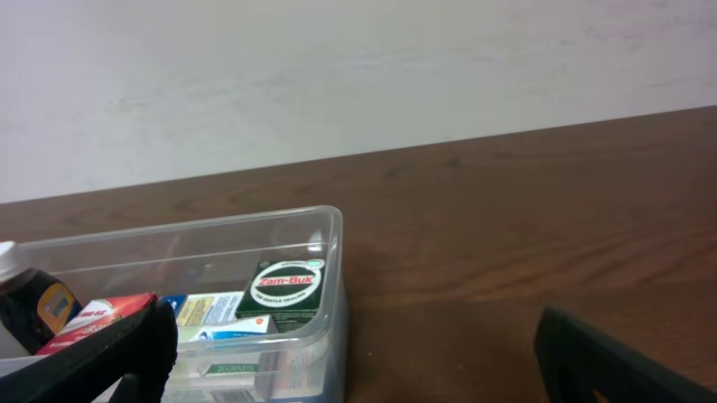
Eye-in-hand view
farther one between the point at column 278, row 85 and the point at column 439, row 263: point at column 278, row 85
farther one between the point at column 242, row 193 and the point at column 542, row 333: point at column 242, row 193
the point at column 670, row 24 depth (centimetres): 51
the point at column 242, row 193 to the point at column 670, row 24 straight line (centimetres): 66
spatial distance the point at column 278, row 85 to the point at column 266, row 180 (centimetres): 15
the point at column 266, row 180 z distance from camera (centimetres): 59
spatial distance the point at column 426, row 99 to the point at column 439, row 263 (centimetres): 31
